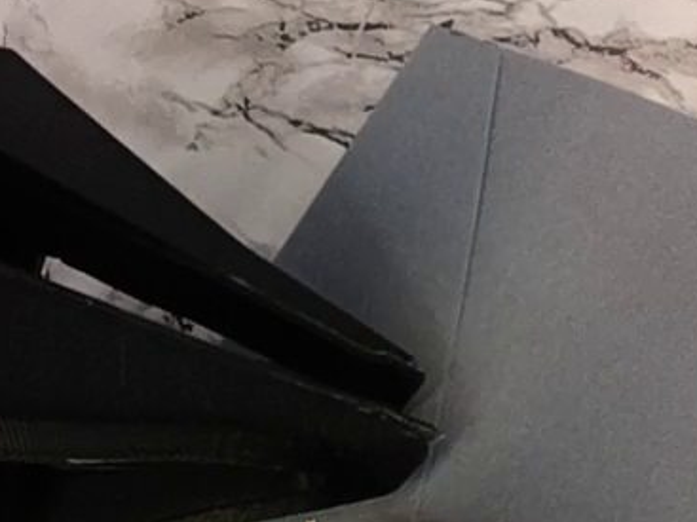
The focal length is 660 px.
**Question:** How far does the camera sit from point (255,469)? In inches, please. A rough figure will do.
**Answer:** It's 3 inches away.

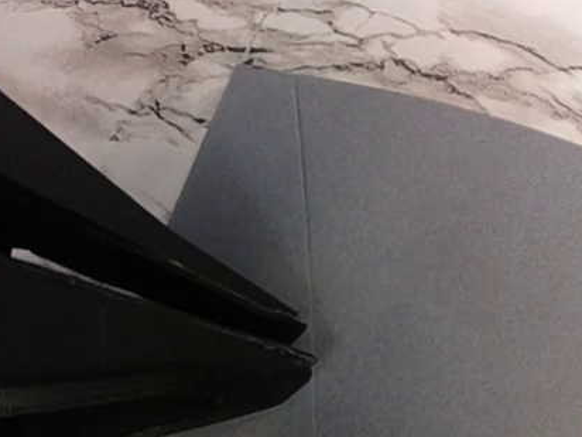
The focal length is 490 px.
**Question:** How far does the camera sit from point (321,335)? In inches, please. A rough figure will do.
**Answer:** It's 4 inches away.

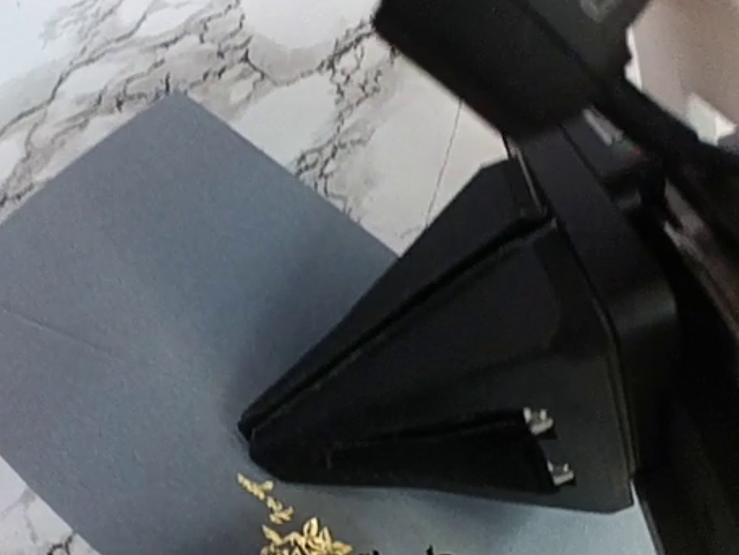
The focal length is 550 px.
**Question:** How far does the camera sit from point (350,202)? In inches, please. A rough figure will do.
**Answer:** It's 6 inches away.

